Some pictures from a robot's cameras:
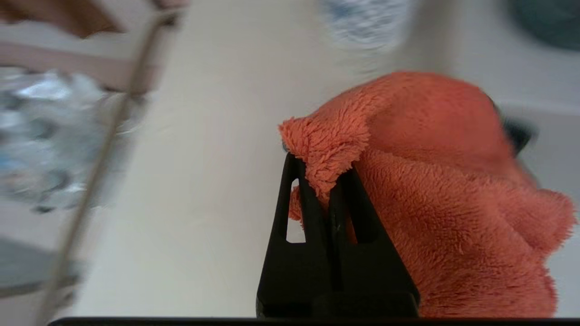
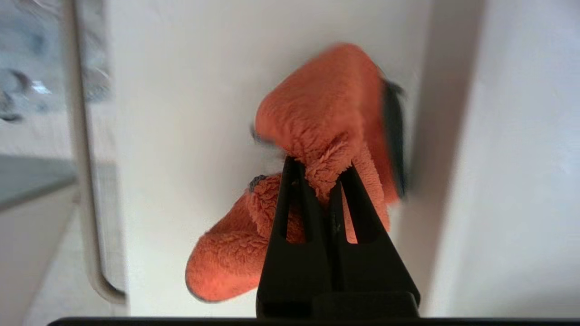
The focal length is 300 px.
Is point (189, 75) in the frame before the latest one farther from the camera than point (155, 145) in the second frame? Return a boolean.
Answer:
true
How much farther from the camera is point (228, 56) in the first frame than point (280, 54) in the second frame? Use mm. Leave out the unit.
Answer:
60
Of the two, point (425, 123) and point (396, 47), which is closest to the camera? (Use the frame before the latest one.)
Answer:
point (425, 123)
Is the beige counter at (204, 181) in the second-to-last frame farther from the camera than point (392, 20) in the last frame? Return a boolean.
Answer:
true
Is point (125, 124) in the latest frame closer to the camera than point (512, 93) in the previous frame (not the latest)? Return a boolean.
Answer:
false
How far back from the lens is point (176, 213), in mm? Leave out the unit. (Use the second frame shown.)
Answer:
230
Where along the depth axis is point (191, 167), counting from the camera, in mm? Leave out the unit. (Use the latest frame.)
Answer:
221
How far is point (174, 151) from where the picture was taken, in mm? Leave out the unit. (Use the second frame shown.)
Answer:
219
